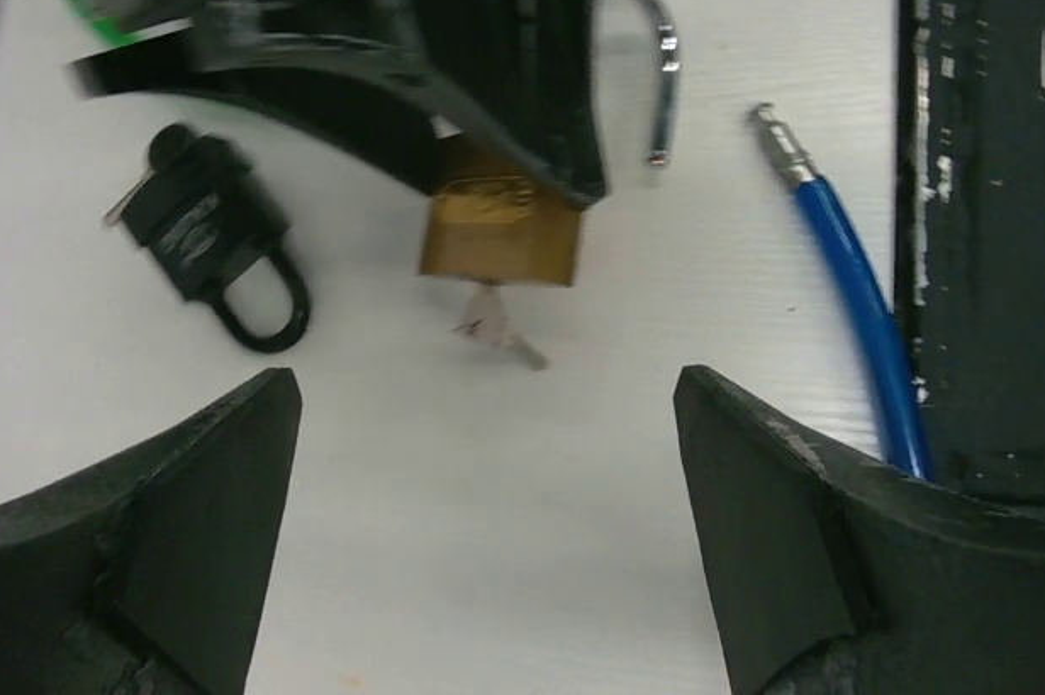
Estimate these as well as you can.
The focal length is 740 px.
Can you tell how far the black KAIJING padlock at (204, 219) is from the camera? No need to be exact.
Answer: approx. 29 centimeters
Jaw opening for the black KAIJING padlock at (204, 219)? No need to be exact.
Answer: approx. 5 centimeters
